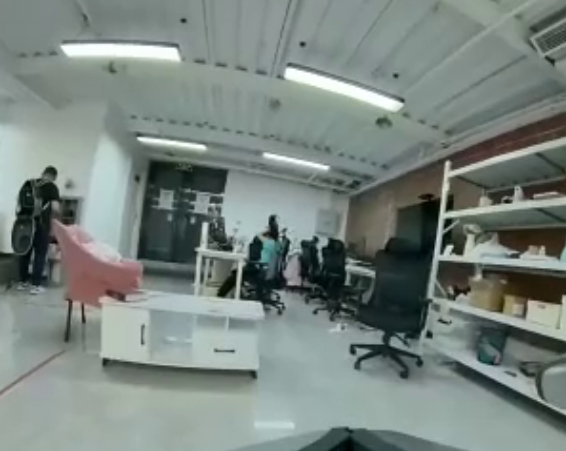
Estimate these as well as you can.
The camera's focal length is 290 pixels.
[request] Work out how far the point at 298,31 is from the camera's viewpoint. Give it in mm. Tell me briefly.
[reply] The point at 298,31 sits 2619 millimeters from the camera.
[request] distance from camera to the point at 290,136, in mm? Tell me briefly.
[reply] The distance from the camera to the point at 290,136 is 5234 millimeters.
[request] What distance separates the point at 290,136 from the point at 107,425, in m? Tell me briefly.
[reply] distance from the point at 290,136 to the point at 107,425 is roughly 4.94 meters
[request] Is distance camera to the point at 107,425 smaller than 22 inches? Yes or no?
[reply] No.
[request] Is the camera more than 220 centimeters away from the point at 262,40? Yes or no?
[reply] Yes.
